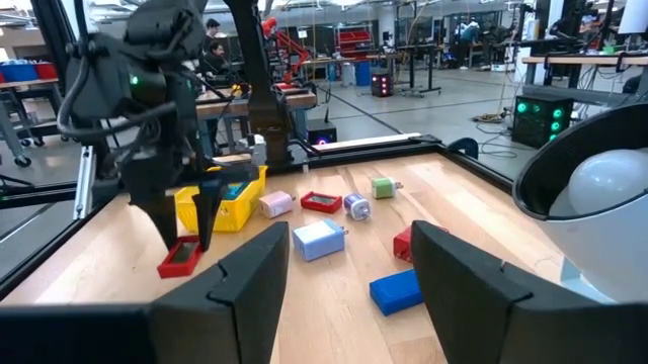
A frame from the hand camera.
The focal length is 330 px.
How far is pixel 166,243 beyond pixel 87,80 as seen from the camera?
9.7 cm farther.
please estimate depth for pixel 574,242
It's roughly 21.3 cm from the lens.
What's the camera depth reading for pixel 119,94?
The camera is 28.3 cm from pixel 119,94.
